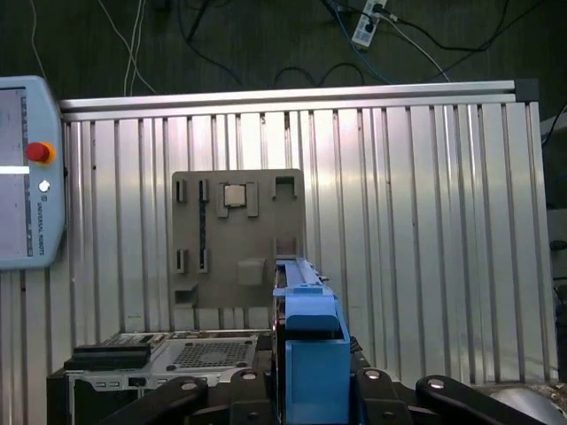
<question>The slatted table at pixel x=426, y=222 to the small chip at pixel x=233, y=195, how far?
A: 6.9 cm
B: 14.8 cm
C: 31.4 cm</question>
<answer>C</answer>
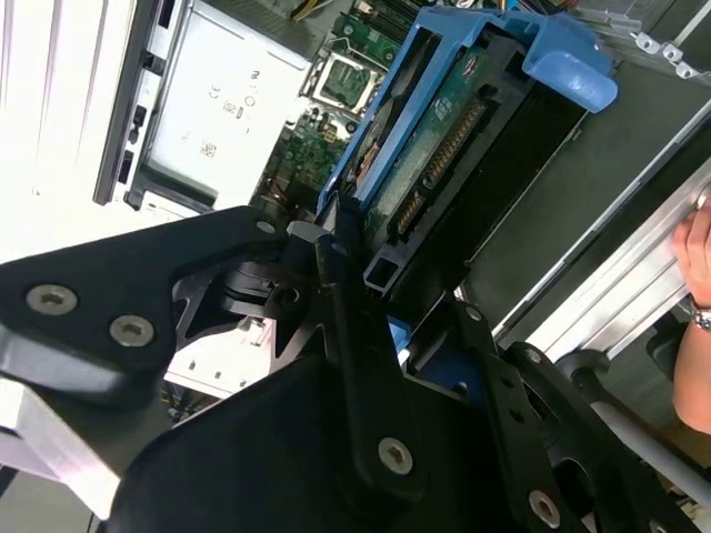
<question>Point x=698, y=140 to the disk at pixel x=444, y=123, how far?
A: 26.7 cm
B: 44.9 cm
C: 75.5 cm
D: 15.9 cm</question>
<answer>A</answer>
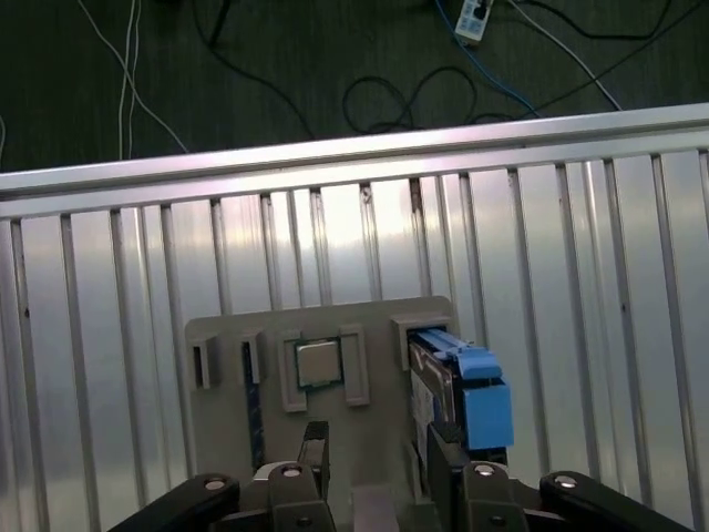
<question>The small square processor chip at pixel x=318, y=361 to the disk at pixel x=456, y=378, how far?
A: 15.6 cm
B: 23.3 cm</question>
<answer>A</answer>
